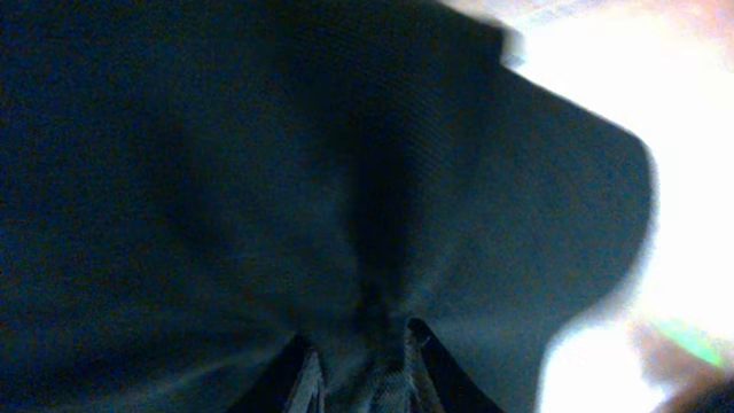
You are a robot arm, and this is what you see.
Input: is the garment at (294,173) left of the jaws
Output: yes
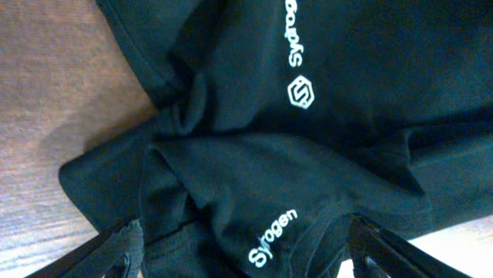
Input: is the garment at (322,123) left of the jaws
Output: no
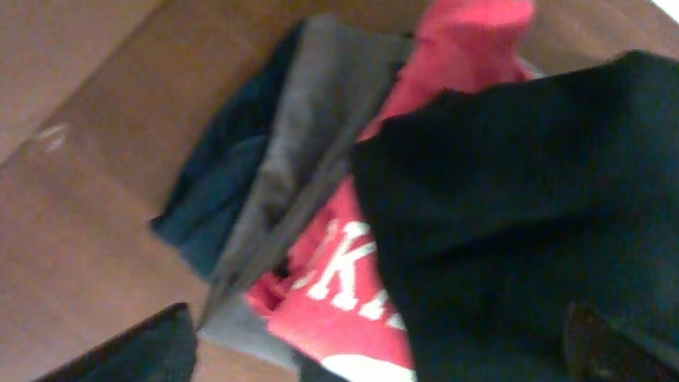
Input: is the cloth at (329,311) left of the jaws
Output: yes
